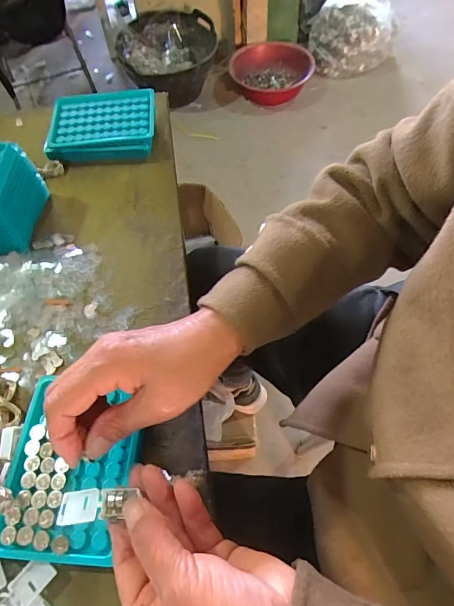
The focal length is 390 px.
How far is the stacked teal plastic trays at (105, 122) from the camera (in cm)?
49.2
